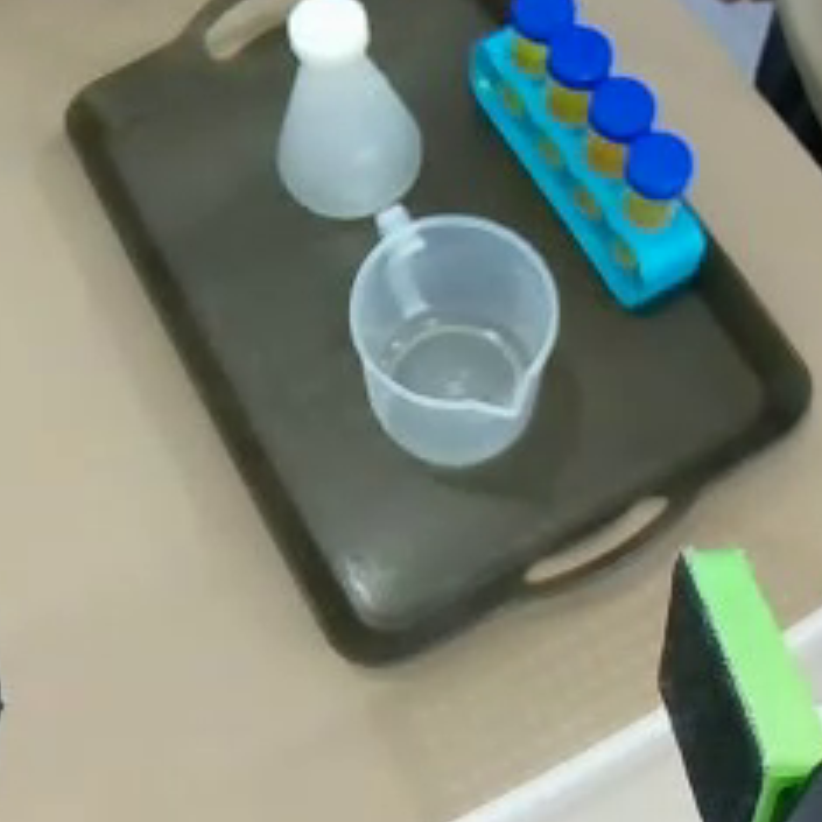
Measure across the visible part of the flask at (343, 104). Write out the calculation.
True span ≈ 6.3 cm
Edges: (288, 104), (404, 104)
Apparent span = 404 − 288 = 116 px
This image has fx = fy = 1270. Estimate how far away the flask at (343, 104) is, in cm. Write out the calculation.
Depth = focal length × true span / apparent span = 1270 × 6.3 / 116 = 69.0 cm
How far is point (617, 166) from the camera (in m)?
0.65
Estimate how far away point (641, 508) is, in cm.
63.7
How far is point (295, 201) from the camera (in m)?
0.74
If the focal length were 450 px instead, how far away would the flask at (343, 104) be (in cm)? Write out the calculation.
Depth = focal length × true span / apparent span = 450 × 6.3 / 116 = 24.4 cm
